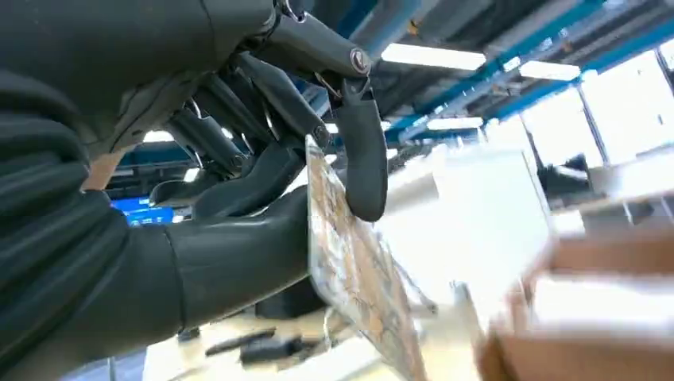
How far is the spot at pixel (399,225) from where the picture was taken? Give it in millimeters.
=> 759 mm
Work out how far the spot at pixel (606,344) is from the camera's viewpoint. Give it in millimeters.
=> 136 mm
Tell me how much more distant the spot at pixel (546,348) is than the spot at pixel (637,341). Give it in millimeters.
=> 32 mm
